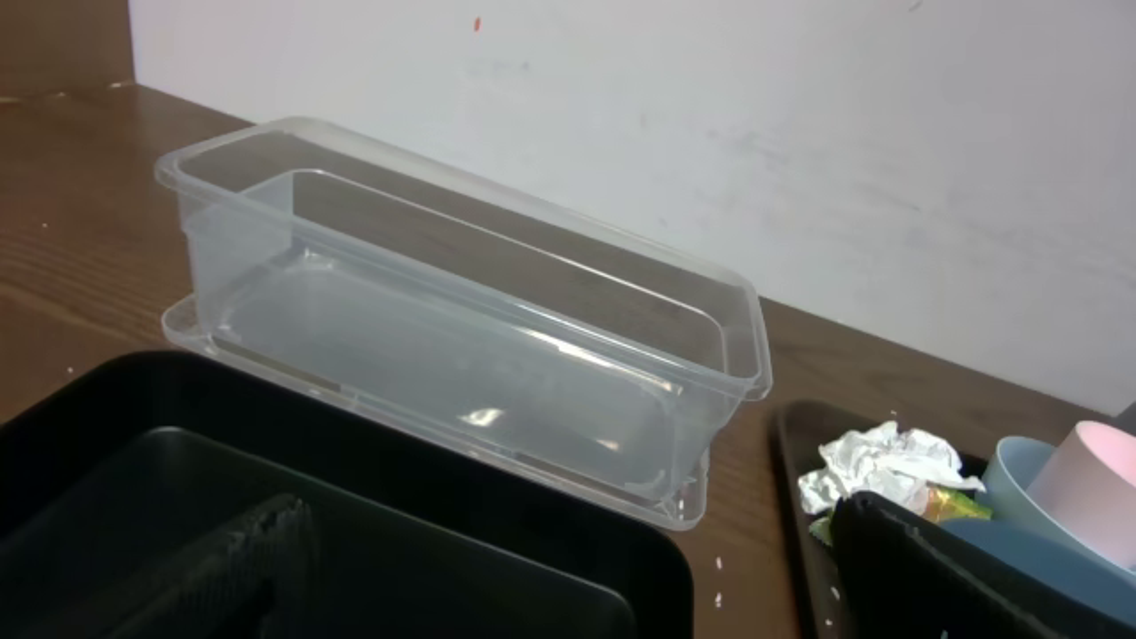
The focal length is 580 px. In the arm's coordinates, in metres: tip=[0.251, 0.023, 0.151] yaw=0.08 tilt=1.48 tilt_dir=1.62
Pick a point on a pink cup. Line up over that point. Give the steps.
Pink cup: at (1106, 489)
Spot straight below the gripper: below the picture
Gap right in the picture ~ 0.355 m
Gap up in the picture ~ 0.171 m
Picture right, in the arm's axes = (cos(yaw), sin(yaw)) = (cos(0.08), sin(0.08)) = (0.997, 0.080)
Picture up, in the arm's axes = (-sin(yaw), cos(yaw)) = (-0.080, 0.997)
Move = gap right * picture right + gap up * picture up = 0.355 * (0.997, 0.080) + 0.171 * (-0.080, 0.997) = (0.340, 0.199) m
New position = tip + move = (0.251, 0.023) + (0.340, 0.199) = (0.591, 0.222) m
Length of the move = sqrt(0.340**2 + 0.199**2) = 0.394 m
Lined up already (within 0.02 m)? 0.394 >= 0.02, so no
